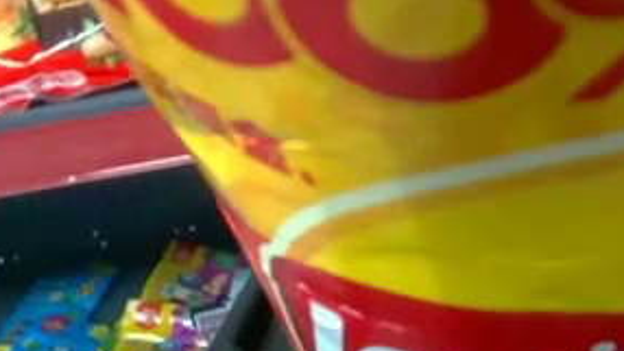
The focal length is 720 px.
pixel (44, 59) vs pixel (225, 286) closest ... pixel (44, 59)
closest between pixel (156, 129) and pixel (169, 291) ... pixel (156, 129)
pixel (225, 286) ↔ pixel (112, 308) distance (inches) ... 5.3
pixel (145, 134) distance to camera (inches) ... 17.5
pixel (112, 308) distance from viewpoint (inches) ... 35.0
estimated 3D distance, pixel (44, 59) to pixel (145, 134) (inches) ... 3.0
